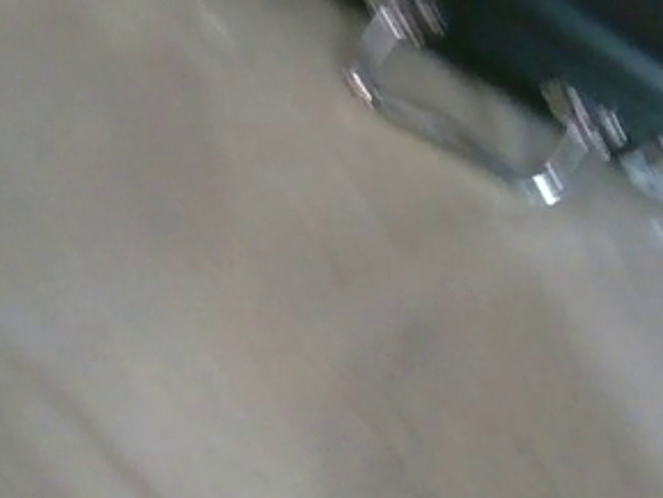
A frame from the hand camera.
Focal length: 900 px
**Question:** Quick one: depth of the surface at 228,492?
A: 1524 mm B: 273 mm C: 859 mm D: 485 mm
**Answer:** B: 273 mm

**Question:** how far away is the surface at 127,460 from the camera in this shot
A: 66 mm B: 513 mm C: 130 mm D: 258 mm
**Answer:** D: 258 mm

**Question:** what is distance of the surface at 482,299 to the camera
A: 357 mm B: 771 mm
**Answer:** A: 357 mm

**Question:** Which is the more distant of the surface at 485,343 and the surface at 24,276?
A: the surface at 24,276 B: the surface at 485,343
**Answer:** B: the surface at 485,343

**Question:** Depth of the surface at 476,409 from the viewer?
A: 170 mm B: 338 mm
**Answer:** B: 338 mm

**Question:** Estimate how far from the lens the surface at 359,239 is.
A: 1265 mm B: 2471 mm C: 332 mm D: 648 mm
**Answer:** C: 332 mm

